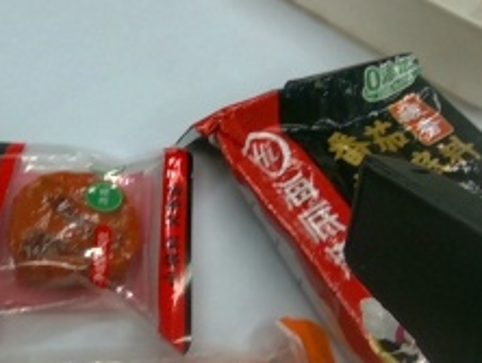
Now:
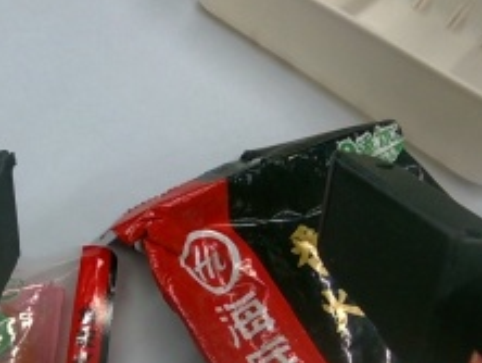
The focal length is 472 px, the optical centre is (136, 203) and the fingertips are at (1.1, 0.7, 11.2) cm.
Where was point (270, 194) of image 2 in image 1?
[311, 107]
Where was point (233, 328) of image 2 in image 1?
[287, 198]
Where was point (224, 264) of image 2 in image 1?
[277, 156]
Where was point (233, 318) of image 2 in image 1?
[286, 192]
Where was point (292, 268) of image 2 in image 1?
[330, 160]
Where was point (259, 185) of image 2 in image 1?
[302, 101]
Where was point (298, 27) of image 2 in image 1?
out of view
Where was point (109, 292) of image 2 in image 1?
[188, 178]
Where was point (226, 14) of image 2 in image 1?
out of view
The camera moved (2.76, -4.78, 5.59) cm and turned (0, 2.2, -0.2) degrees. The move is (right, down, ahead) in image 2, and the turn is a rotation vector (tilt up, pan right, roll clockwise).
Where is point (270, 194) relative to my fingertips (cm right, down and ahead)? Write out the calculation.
Same point in image 1: (311, 107)
Lens distortion: small
With the camera's turn undone = (311, 107) rotated by (0, -2.2, 0.2) degrees = (291, 109)
Parallax in y = 109 - 194 = -85 px
Pixels from centre = 109 - 203 = -94 px
Depth = (focal length × move down - pixels from centre × move ahead) / parallax = (472 × (-4.78) - (-94) × 5.59) / (-85) = (-2256.16 - (-525.46)) / (-85) = -1730.7 / (-85) = 20.4 cm
Right of the camera = (x - centre x) × depth / focal length = (270 - 136) × 20.4 / 472 = 5.8 cm
Down from the camera = (y - centre y) × depth / focal length = (194 - 203) × 20.4 / 472 = -0.4 cm
From the fingertips = (right, down, depth) - fingertips = (5.8, -0.4, 20.4) - (1.1, 0.7, 11.2) = (4.7, -1.1, 9.2) cm
Is that point where the fingertips would close? no
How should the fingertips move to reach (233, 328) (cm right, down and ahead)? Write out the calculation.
Same point in image 1: (287, 198)
Lens distortion: small
With the camera's turn undone = (287, 198) rotated by (0, -2.2, 0.2) degrees = (267, 199)
Parallax in y = 199 - 328 = -129 px
Pixels from centre = 199 - 203 = -4 px
Depth = (focal length × move down - pixels from centre × move ahead) / parallax = (472 × (-4.78) - (-4) × 5.59) / (-129) = (-2256.16 - (-22.36)) / (-129) = -2233.8 / (-129) = 17.3 cm
Right of the camera = (x - centre x) × depth / focal length = (233 - 136) × 17.3 / 472 = 3.6 cm
Down from the camera = (y - centre y) × depth / focal length = (328 - 203) × 17.3 / 472 = 4.6 cm
From the fingertips = (right, down, depth) - fingertips = (3.6, 4.6, 17.3) - (1.1, 0.7, 11.2) = (2.5, 3.9, 6.1) cm
Is that point where the fingertips would close? no
